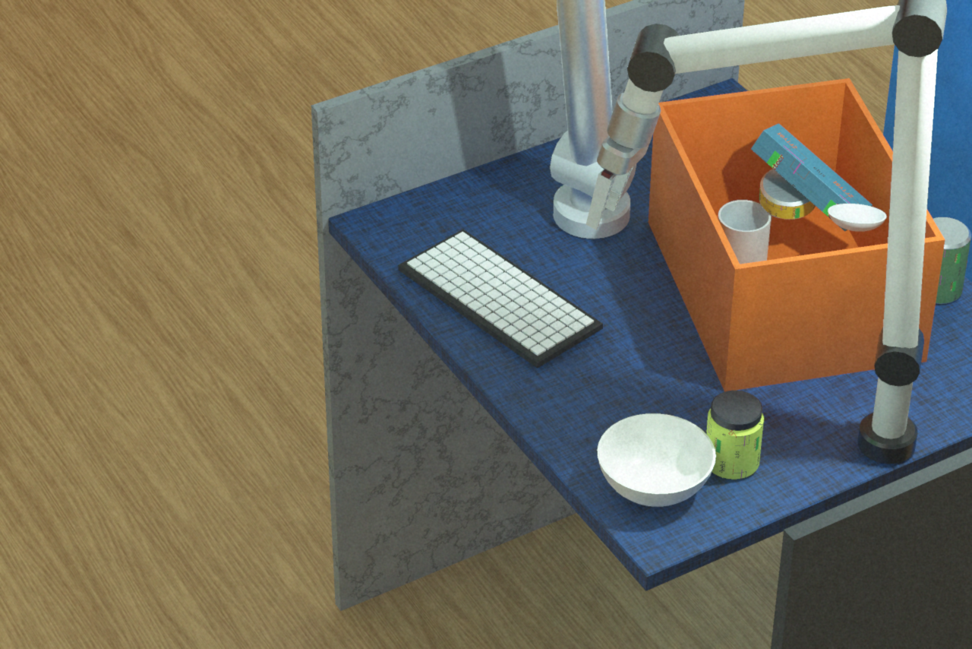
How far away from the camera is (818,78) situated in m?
5.676

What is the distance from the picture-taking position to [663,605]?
14.526 feet

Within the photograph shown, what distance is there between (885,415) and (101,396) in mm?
1912

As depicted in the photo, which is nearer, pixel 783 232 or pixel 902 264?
pixel 902 264

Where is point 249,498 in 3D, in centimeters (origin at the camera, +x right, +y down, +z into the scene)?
(-43.1, 31.7, 463.0)

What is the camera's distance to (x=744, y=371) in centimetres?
355.0

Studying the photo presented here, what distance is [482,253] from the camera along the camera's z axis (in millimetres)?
3777

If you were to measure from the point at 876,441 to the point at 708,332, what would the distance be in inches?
12.24

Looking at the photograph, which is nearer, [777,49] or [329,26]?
[777,49]

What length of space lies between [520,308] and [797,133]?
0.510 metres

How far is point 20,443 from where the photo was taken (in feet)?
15.554

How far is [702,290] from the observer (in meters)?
3.610

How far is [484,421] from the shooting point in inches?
170.39

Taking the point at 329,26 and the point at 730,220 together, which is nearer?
the point at 730,220

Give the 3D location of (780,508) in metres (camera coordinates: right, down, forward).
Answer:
(0.392, 0.245, 3.386)

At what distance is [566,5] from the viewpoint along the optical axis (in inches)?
139.83

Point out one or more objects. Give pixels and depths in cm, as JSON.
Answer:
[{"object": "can", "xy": [782, 197], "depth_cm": 371.0}, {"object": "keyboard", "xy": [500, 298], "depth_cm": 369.6}]

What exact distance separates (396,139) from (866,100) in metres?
2.024
